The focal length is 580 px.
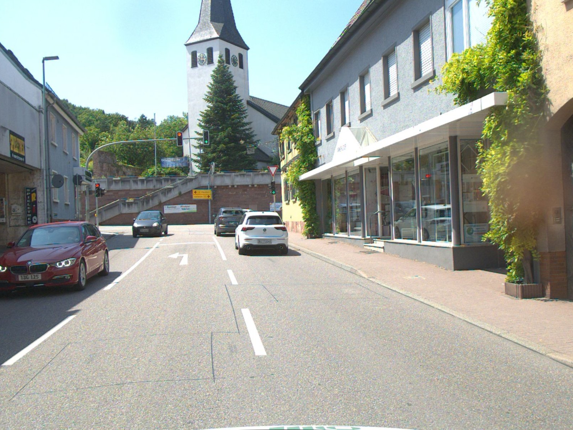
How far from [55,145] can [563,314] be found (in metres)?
26.1

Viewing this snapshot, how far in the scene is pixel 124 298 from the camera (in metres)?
10.6

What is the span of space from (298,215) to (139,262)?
1538 cm

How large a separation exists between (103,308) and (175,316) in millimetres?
1942

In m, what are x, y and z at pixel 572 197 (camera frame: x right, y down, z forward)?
(4.55, -0.26, 9.22)

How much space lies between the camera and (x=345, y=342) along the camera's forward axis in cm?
684

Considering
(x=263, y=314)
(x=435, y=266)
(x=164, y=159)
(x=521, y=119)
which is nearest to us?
(x=263, y=314)

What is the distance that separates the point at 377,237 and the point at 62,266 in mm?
11083

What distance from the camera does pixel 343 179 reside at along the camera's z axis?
26277mm

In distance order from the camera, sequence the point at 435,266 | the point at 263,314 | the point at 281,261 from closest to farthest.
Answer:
the point at 263,314
the point at 435,266
the point at 281,261

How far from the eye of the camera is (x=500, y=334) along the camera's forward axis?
23.6 ft

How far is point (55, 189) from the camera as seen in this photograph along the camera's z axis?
29.3 metres

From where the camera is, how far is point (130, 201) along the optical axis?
2441 inches

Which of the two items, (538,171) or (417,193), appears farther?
(417,193)

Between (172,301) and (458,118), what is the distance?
238 inches

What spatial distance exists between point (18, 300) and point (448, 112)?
32.7 ft

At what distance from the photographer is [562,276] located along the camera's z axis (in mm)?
9340

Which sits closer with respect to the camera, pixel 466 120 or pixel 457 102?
pixel 466 120

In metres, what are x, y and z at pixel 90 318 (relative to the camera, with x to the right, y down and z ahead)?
(-3.00, 1.51, 8.84)

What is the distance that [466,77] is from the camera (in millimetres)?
10911

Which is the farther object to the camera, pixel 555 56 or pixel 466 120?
pixel 466 120

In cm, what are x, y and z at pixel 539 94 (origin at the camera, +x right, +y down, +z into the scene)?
(407, -186, 933)

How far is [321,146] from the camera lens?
83.7ft
